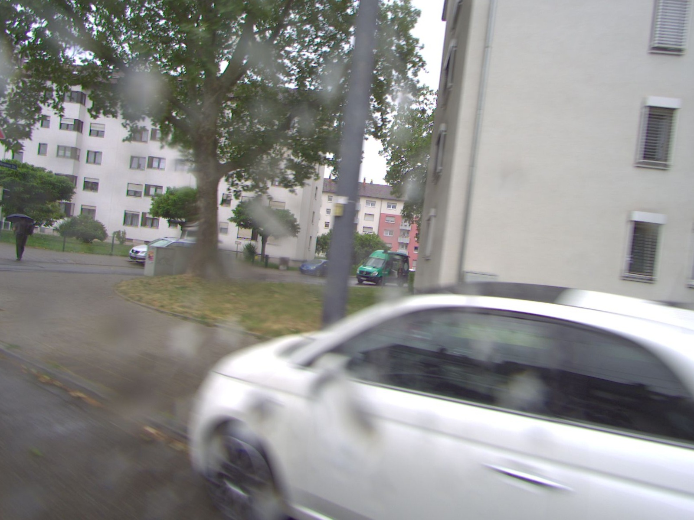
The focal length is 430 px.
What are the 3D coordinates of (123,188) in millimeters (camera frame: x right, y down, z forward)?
(-22980, -7043, 45362)

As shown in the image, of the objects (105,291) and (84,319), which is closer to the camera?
(84,319)

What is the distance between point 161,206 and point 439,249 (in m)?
23.8

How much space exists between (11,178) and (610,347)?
1298 inches

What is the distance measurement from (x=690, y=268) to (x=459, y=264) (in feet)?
17.9

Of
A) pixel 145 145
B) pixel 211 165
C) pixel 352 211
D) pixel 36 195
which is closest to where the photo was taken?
pixel 352 211

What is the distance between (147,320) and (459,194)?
24.1 feet

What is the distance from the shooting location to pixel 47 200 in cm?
2925

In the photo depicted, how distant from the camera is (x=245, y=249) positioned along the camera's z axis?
4100 centimetres

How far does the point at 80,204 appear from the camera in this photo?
150 feet

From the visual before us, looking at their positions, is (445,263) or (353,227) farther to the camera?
(445,263)

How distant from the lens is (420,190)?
36785 millimetres

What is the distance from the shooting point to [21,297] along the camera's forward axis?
870cm

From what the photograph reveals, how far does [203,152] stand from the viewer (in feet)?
43.7

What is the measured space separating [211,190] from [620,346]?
1317cm

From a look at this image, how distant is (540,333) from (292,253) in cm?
4222

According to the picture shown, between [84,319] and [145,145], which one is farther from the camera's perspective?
[145,145]

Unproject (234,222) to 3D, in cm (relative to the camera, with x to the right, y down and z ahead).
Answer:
(-961, -313, 3717)

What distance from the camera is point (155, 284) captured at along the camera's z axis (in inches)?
477

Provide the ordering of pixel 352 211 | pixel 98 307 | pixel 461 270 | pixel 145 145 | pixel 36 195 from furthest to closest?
pixel 145 145
pixel 36 195
pixel 461 270
pixel 98 307
pixel 352 211

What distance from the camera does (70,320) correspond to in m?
7.17

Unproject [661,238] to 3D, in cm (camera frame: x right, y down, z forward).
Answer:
(747, -49, 984)

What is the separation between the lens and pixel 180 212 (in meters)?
30.0
